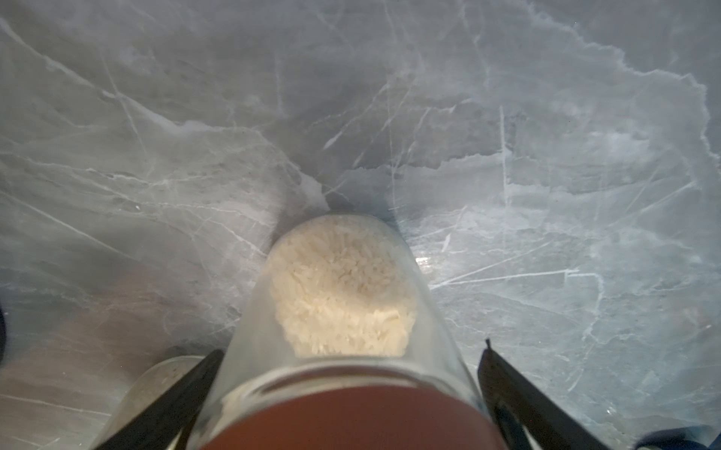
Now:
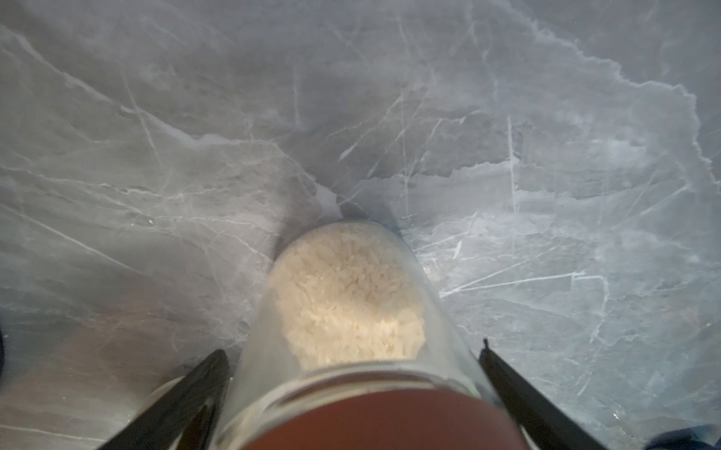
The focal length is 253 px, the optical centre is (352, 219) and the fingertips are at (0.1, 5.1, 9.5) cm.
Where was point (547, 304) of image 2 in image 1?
[539, 300]
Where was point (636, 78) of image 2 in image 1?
[641, 67]
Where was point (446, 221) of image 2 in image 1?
[434, 214]
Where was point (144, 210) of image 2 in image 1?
[130, 196]
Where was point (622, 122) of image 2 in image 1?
[623, 113]
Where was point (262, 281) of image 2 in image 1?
[249, 269]
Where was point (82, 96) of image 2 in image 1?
[63, 80]
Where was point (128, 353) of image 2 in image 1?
[122, 333]
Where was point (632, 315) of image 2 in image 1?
[627, 314]
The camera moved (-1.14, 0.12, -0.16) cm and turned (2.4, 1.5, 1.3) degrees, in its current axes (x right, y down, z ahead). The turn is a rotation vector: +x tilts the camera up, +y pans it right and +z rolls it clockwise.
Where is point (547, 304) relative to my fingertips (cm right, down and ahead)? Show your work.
Match in image 1: (539, 300)
Lens distortion: small
Without the rotation = (539, 300) rotated by (-2.4, -1.5, -1.3) degrees = (533, 306)
Disparity in x = 533 − 547 = -14 px
Pixels from centre = 533 − 352 = 181 px
Depth = (focal length × move right − pixels from centre × move ahead) ÷ disparity = (253 × (-1.14) − 181 × (-0.16)) ÷ (-14) = (-288.42 − (-28.96)) ÷ (-14) = -259.46 ÷ (-14) = 18.5 cm
Right of the camera ≈ 14.3 cm
Down from the camera ≈ 5.8 cm
From the fingertips = (right, down, depth) − fingertips = (14.3, 5.8, 18.5) − (0.1, 5.1, 9.5) = (14.2, 0.7, 9.0) cm
Would closing now pinch that exact spot? no
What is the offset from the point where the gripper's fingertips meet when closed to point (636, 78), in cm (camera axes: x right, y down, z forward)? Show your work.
Match in image 1: (641, 67)
Lens distortion: small
Without the rotation = (641, 67) rotated by (-2.4, -1.5, -1.3) degrees = (616, 79)
Disparity in x = 616 − 636 = -20 px
Pixels from centre = 616 − 352 = 264 px
Depth = (focal length × move right − pixels from centre × move ahead) ÷ disparity = (253 × (-1.14) − 264 × (-0.16)) ÷ (-20) = (-288.42 − (-42.24)) ÷ (-20) = -246.18 ÷ (-20) = 12.3 cm
Right of the camera ≈ 13.9 cm
Down from the camera ≈ -6.4 cm
From the fingertips = (right, down, depth) − fingertips = (13.9, -6.4, 12.3) − (0.1, 5.1, 9.5) = (13.8, -11.5, 2.8) cm
Would closing now pinch that exact spot? no
